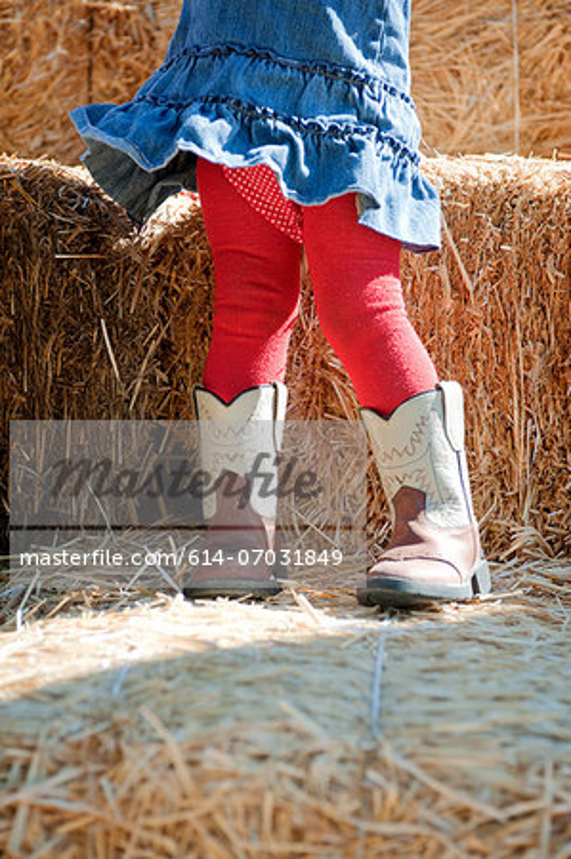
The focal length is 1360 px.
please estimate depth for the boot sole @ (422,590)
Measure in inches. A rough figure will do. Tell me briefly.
The distance from the camera to the boot sole @ (422,590) is 45 inches.
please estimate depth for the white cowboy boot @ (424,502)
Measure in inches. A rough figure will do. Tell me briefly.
The distance from the camera to the white cowboy boot @ (424,502) is 48 inches.
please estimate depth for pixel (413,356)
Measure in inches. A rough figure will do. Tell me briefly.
The distance from the camera to pixel (413,356) is 48 inches.
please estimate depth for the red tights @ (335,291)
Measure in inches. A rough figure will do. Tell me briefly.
The distance from the camera to the red tights @ (335,291) is 48 inches.
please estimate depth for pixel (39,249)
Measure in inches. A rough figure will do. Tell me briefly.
The distance from the camera to pixel (39,249) is 56 inches.
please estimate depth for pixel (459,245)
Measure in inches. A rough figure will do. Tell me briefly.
The distance from the camera to pixel (459,245) is 56 inches.
